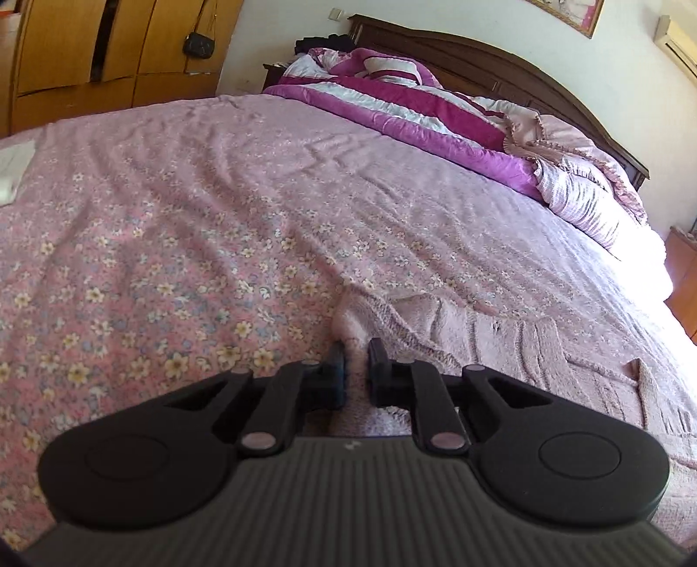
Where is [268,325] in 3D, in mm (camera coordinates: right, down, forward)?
(-43, 29, 161)

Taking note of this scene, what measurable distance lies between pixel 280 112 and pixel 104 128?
494mm

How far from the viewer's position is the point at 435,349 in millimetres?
160

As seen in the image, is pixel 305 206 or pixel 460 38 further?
pixel 460 38

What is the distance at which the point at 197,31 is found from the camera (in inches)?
60.17

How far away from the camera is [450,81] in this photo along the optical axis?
160.9 cm

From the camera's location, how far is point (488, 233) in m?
0.445

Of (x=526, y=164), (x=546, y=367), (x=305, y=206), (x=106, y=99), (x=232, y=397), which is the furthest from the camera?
(x=106, y=99)

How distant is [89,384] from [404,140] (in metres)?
1.026

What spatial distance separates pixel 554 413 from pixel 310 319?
13.8 cm

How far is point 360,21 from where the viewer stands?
1594 mm

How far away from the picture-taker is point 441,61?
61.79 inches

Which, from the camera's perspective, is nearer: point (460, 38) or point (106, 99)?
point (106, 99)

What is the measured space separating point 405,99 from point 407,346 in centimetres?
143.8

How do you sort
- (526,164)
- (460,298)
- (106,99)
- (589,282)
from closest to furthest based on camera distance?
(460,298) → (589,282) → (526,164) → (106,99)

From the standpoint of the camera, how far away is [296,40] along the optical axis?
162.6cm

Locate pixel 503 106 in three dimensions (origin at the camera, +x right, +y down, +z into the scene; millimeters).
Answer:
(794, -856, 1434)

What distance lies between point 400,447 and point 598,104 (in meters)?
2.269

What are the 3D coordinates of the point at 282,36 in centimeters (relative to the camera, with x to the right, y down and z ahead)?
(-49.6, -159.8, 178.6)

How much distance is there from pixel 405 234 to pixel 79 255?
0.932 ft

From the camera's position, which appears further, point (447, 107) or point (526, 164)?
point (447, 107)

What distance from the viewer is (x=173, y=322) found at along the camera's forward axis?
0.138 metres

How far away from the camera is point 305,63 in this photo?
152.1 cm
